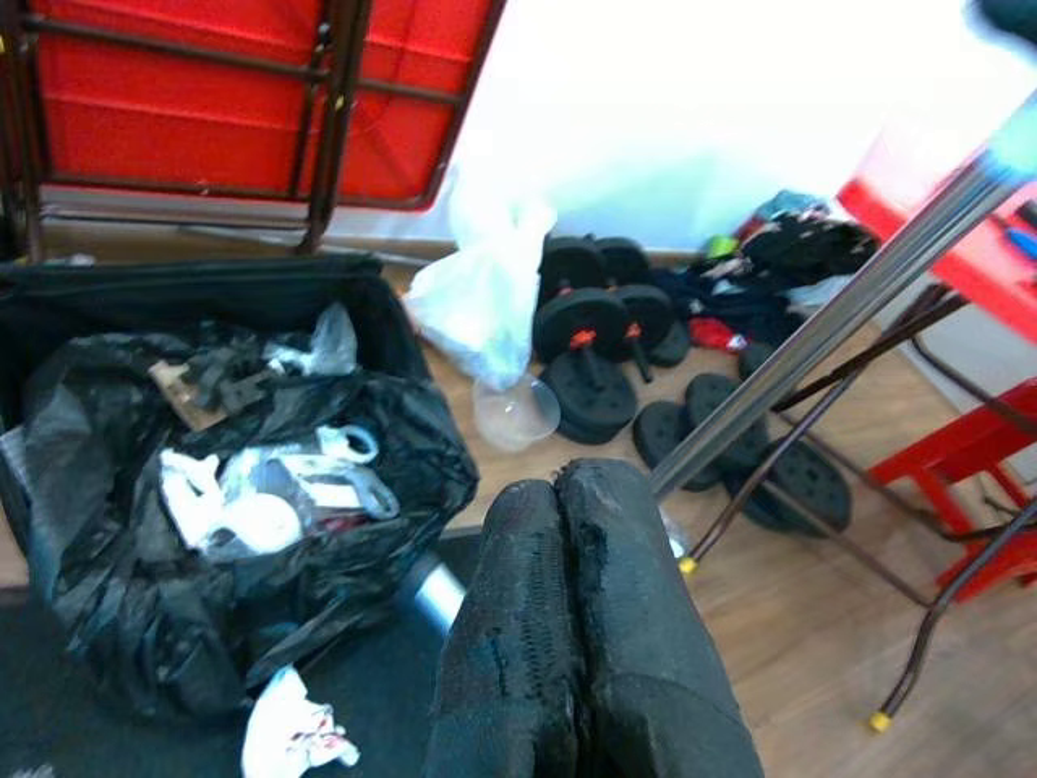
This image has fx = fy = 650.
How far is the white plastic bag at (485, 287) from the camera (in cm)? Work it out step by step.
Actual span ≈ 31.4 cm
Edge pixels: (452, 360), (526, 201)
Span in pixels = sqrt((526 - 452)^2 + (360 - 201)^2) = 175 px
Depth = focal length * actual span / span in pixels = 650 * 31.4 / 175 = 116.6 cm
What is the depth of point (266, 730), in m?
0.66
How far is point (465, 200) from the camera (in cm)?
116.1
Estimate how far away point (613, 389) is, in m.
1.23
